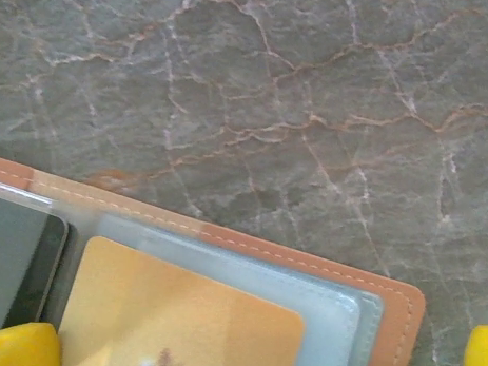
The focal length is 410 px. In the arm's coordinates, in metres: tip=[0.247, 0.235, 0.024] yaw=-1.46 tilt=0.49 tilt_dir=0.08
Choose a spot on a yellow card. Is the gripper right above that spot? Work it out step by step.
Yellow card: pixel (186, 365)
Spot straight below the gripper: (263, 343)
Offset right in the image ~ -0.019 m
Offset up in the image ~ -0.005 m
Image right, in the arm's axes = (cos(yaw), sin(yaw)) = (cos(-1.46), sin(-1.46)) = (0.111, -0.994)
Image up, in the arm's axes = (-sin(yaw), cos(yaw)) = (0.994, 0.111)
Move = offset right * image right + offset up * image up = -0.019 * (0.111, -0.994) + (-0.005) * (0.994, 0.111) = (-0.007, 0.018) m
Goal = tip + move = (0.247, 0.235) + (-0.007, 0.018) = (0.240, 0.253) m
Distance to move = sqrt((-0.007)**2 + 0.018**2) = 0.019 m
Lined up (within 0.02 m)? 0.019 < 0.02, so yes
